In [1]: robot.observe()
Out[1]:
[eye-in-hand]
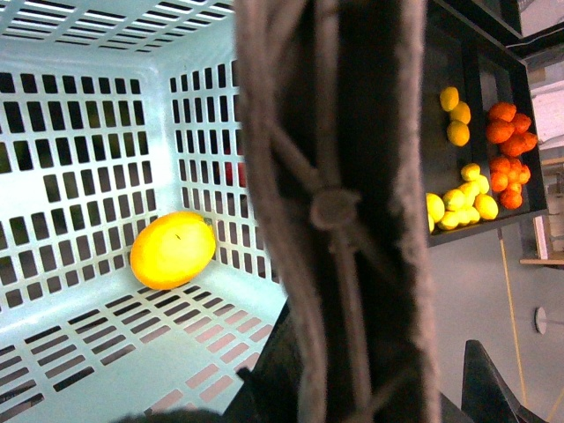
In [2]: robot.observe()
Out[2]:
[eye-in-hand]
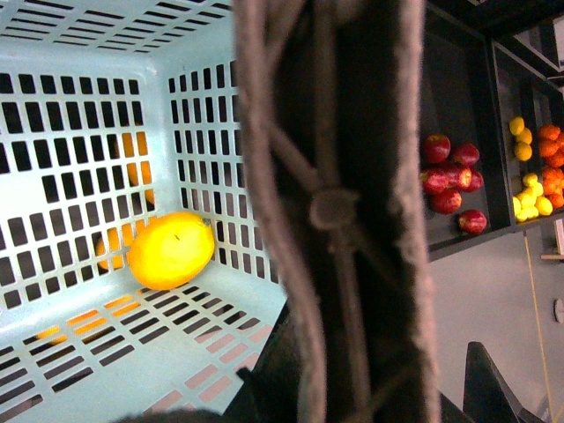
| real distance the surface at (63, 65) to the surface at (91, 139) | 6 cm |
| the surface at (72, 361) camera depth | 25 cm |
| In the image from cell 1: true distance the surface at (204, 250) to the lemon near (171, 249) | 3 cm |
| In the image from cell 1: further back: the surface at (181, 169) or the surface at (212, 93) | the surface at (181, 169) |
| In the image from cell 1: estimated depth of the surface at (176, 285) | 32 cm |
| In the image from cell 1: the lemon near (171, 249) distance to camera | 31 cm |
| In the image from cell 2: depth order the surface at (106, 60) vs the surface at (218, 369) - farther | the surface at (106, 60) |
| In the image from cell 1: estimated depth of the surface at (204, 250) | 33 cm |
